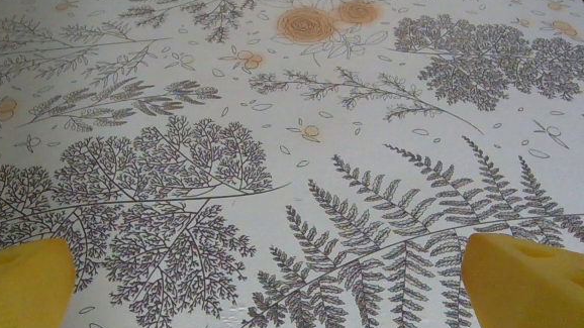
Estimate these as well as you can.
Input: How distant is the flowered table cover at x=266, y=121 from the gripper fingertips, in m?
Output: roughly 0.129 m
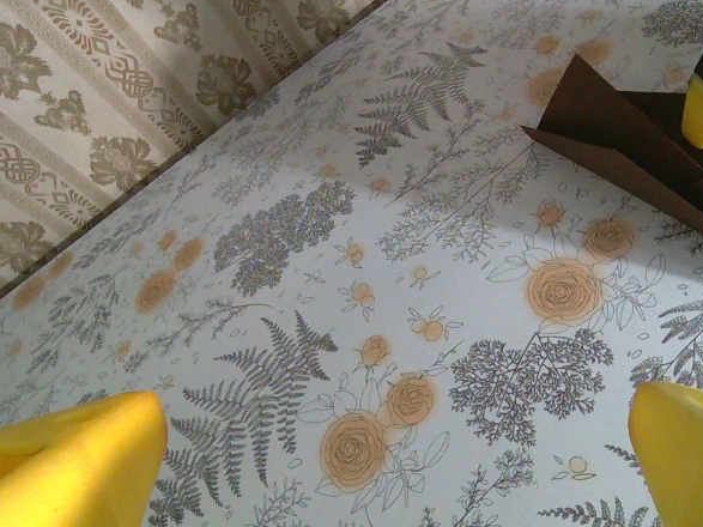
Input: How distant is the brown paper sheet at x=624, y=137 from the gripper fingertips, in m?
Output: roughly 0.234 m
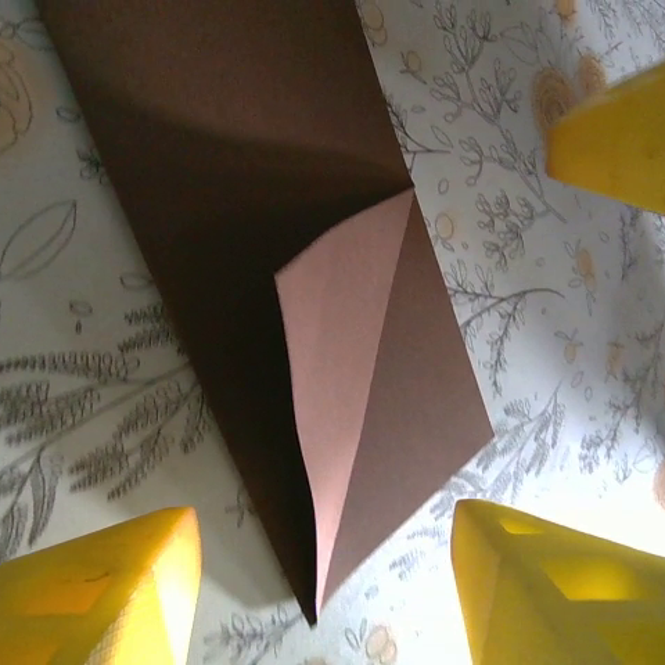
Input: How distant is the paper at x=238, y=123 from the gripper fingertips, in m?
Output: roughly 0.100 m
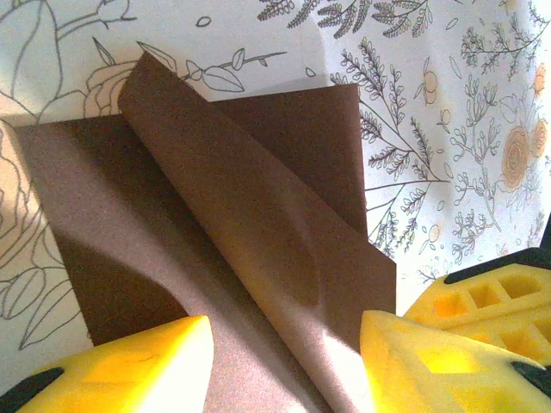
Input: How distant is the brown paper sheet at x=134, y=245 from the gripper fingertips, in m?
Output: roughly 0.046 m
